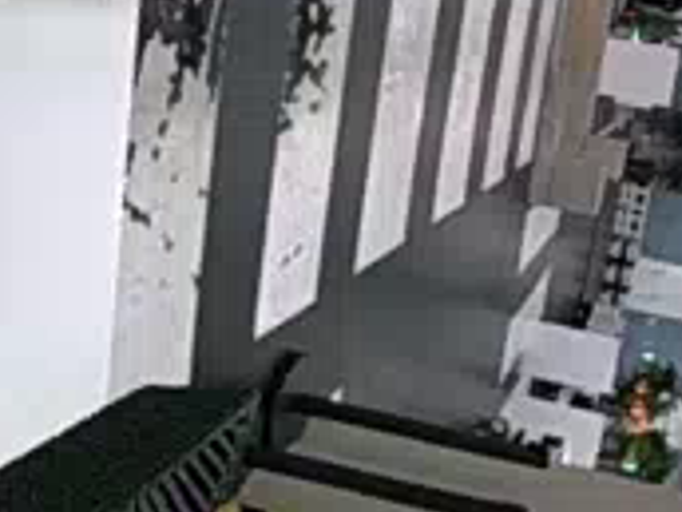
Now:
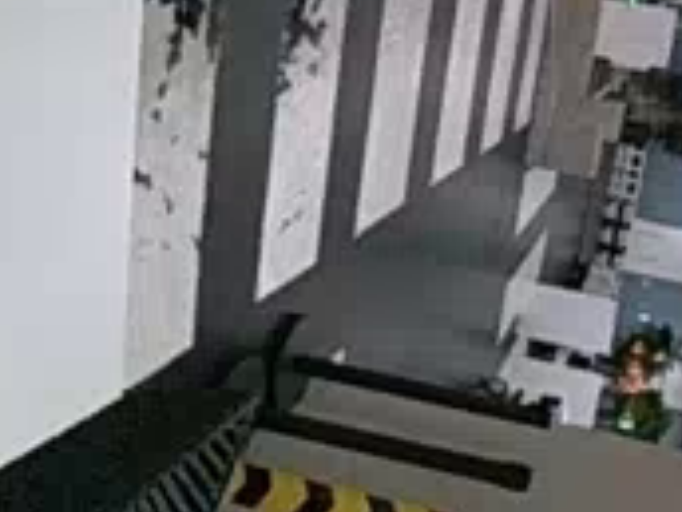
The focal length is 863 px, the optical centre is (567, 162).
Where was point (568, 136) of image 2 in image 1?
[572, 174]
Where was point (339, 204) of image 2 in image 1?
[338, 241]
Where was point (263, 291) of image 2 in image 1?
[262, 329]
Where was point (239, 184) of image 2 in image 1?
[239, 222]
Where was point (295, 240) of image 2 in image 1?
[294, 277]
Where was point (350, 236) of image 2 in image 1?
[350, 273]
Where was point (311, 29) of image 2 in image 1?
[313, 69]
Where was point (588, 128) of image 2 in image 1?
[592, 166]
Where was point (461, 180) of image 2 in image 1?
[463, 217]
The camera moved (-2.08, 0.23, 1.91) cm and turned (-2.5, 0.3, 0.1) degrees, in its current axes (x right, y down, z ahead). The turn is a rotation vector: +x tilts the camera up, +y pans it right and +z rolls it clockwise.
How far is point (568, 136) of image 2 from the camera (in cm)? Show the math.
Match in image 1: (572, 174)
Lens distortion: small
With the camera's turn undone = (572, 174) rotated by (2.5, -0.3, -0.1) degrees = (567, 136)
Parallax in x = 567 - 568 = -1 px, too small to triangulate
Depth ≈ 683.2 cm
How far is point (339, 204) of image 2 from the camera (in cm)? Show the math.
Match in image 1: (338, 241)
Lens distortion: small
With the camera's turn undone = (338, 241) rotated by (2.5, -0.3, -0.1) degrees = (334, 204)
Parallax in x = 334 - 339 = -5 px, too small to triangulate
Depth ≈ 299.9 cm
